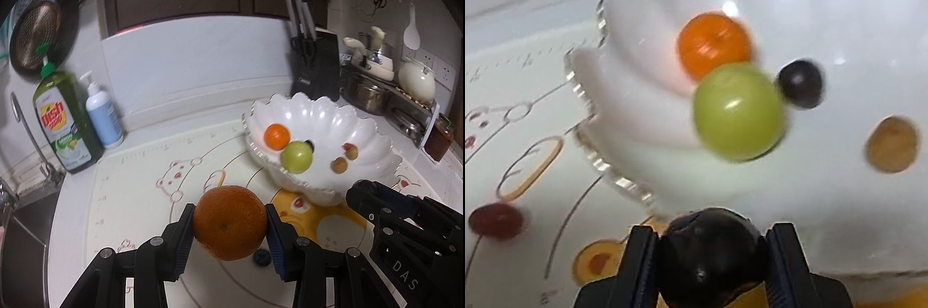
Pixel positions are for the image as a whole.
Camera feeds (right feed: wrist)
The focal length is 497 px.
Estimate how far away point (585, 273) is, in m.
0.230
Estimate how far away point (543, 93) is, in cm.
35.0
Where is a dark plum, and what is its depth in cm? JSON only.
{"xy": [710, 264], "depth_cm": 11.0}
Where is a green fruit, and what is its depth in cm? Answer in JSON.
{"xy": [738, 112], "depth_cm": 23.9}
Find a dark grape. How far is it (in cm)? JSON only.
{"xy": [801, 83], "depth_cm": 27.3}
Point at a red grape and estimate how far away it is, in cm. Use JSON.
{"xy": [496, 221], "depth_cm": 24.4}
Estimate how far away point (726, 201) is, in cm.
24.4
